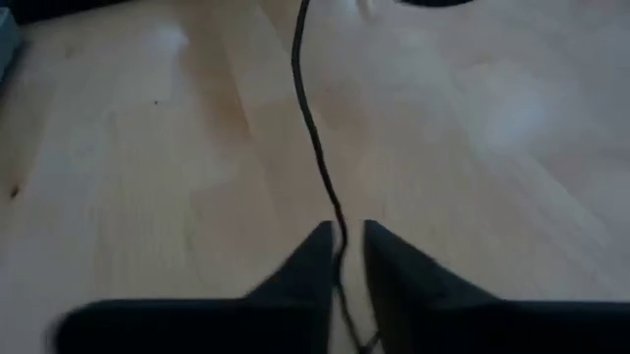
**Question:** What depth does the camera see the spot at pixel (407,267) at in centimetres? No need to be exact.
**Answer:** About 7 centimetres

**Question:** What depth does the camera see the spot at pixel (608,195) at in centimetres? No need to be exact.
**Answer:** About 14 centimetres

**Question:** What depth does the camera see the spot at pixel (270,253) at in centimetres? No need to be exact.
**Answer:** About 14 centimetres

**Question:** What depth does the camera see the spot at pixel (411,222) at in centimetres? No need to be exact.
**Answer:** About 14 centimetres

